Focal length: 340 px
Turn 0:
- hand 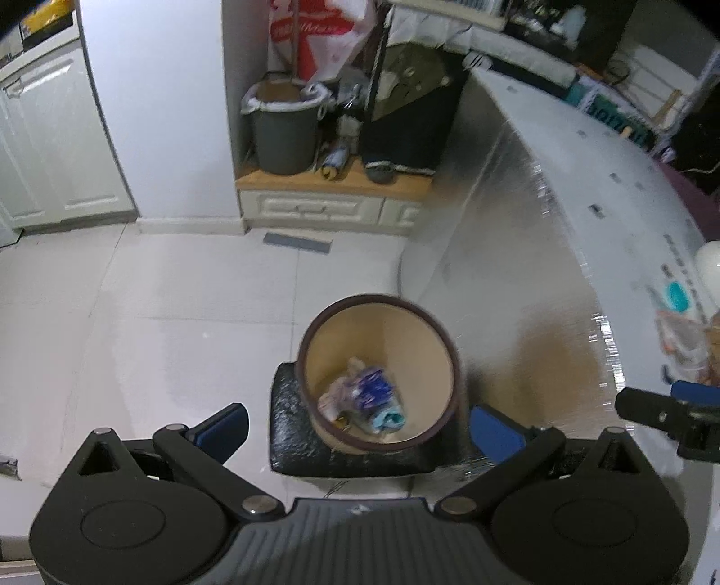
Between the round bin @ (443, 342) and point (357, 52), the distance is 868 mm.
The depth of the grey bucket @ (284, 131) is 826 mm.
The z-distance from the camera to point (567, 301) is 339 mm.
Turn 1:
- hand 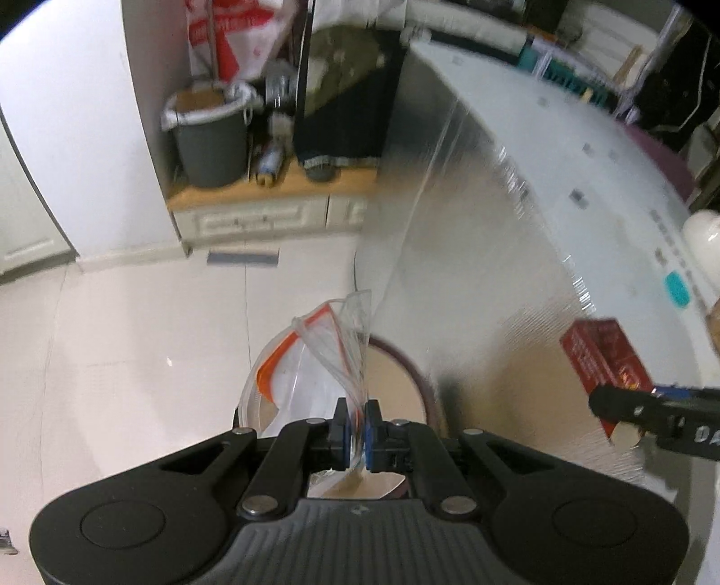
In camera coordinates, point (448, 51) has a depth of 516 mm.
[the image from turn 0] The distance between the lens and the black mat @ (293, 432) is 669 mm.
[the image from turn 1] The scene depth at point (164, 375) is 838 mm.
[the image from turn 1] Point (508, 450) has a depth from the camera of 84 mm.
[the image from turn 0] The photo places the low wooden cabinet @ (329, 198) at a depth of 1046 mm.
